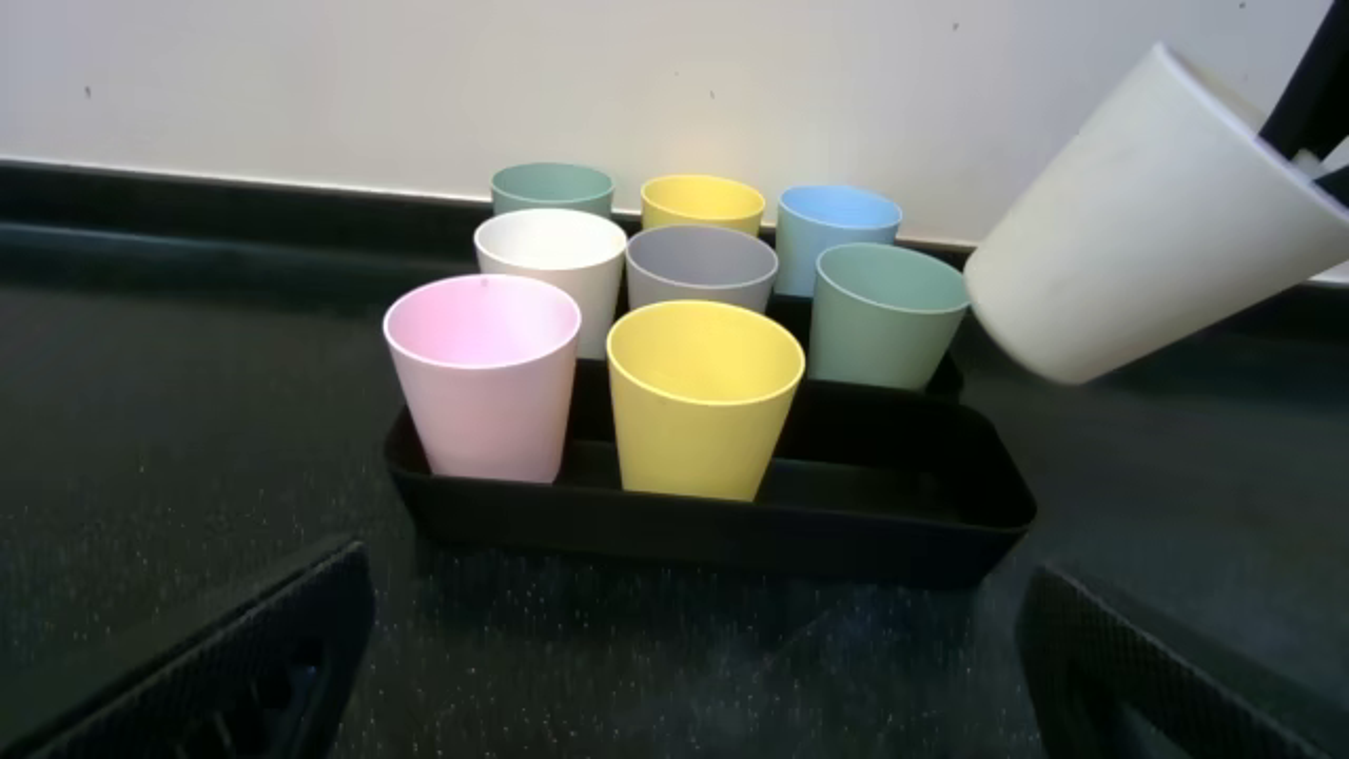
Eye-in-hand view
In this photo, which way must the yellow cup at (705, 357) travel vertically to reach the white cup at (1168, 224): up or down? up
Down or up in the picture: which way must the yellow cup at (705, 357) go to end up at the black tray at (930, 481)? down
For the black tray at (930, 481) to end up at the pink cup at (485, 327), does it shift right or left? left
